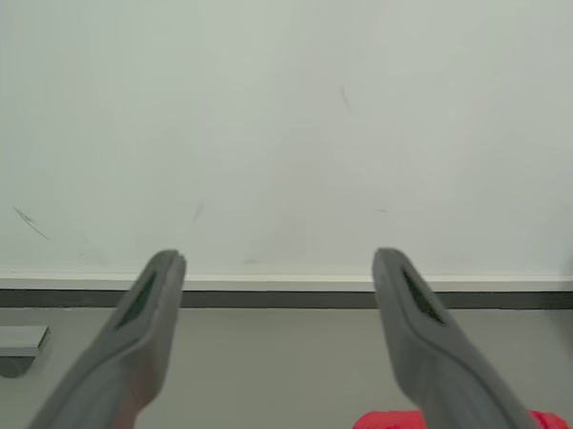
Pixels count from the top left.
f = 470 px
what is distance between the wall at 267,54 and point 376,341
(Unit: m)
0.467 meters
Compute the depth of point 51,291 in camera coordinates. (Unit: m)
0.757 meters
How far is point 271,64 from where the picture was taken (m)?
0.586 meters
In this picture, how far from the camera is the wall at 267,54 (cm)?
57.9 centimeters
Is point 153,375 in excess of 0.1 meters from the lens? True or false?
false
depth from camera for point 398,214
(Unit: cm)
71.2 centimeters
